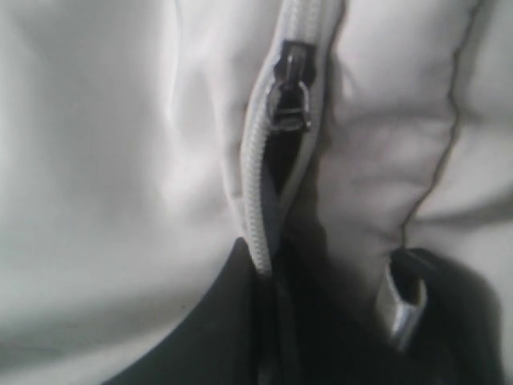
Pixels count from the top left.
Report the depth value at the zipper slider. Tell me briefly.
Answer: Somewhere near 0.105 meters.
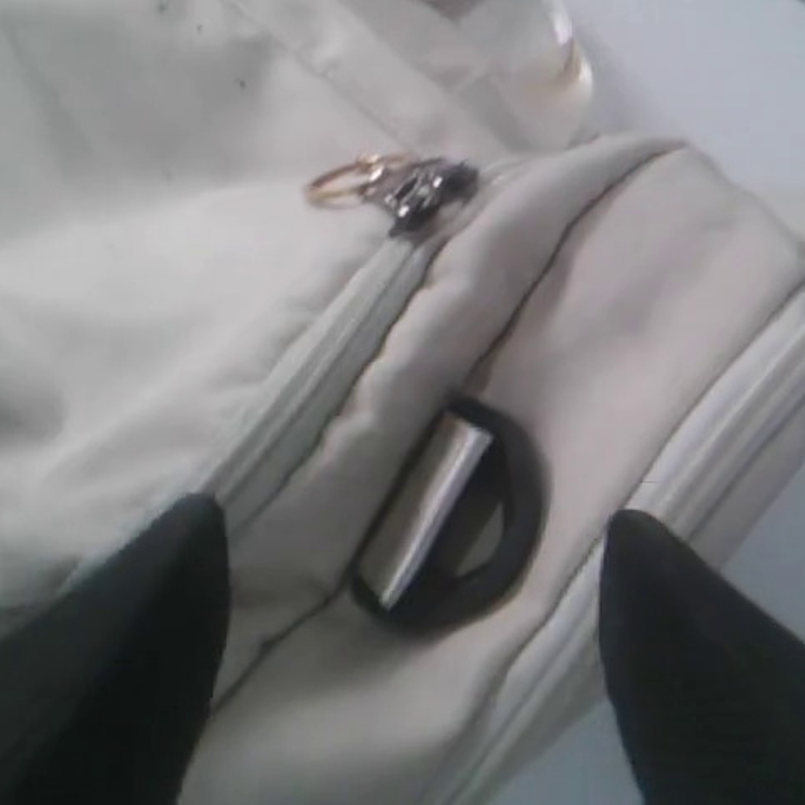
Report the depth value at the zipper slider at (x=406, y=185). Tell me briefly.
Answer: Somewhere near 0.170 meters.
